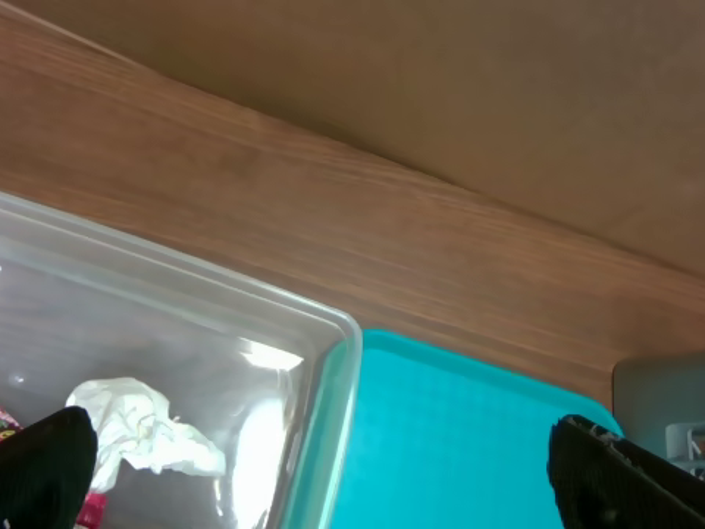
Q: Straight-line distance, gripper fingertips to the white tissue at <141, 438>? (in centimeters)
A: 26.1
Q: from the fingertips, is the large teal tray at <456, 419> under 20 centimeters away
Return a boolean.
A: False
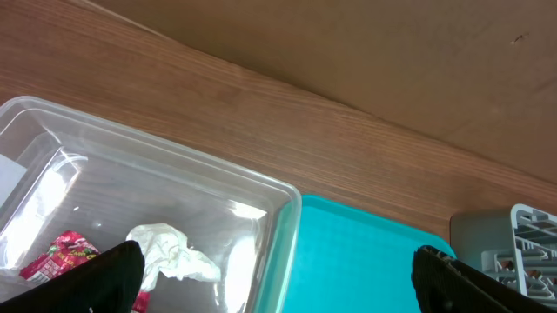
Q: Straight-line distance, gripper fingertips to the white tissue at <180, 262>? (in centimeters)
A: 26.4
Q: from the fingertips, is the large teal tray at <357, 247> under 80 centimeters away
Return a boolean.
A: True
